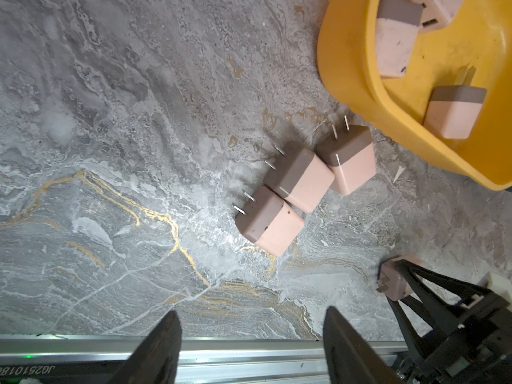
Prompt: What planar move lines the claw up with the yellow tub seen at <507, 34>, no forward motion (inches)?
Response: right: 10.2, then up: 4.9

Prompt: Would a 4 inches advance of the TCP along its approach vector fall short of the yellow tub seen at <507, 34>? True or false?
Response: True.

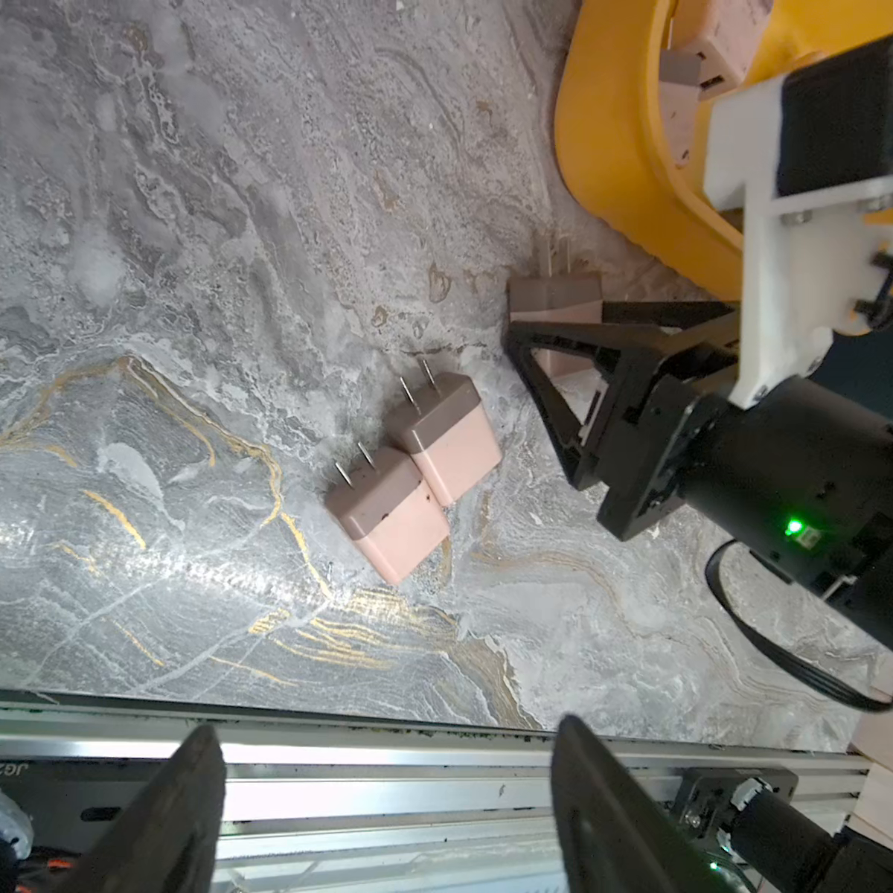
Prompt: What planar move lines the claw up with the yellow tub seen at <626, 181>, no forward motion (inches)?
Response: right: 4.0, then up: 3.5

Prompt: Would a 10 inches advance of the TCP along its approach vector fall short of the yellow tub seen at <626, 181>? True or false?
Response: False.

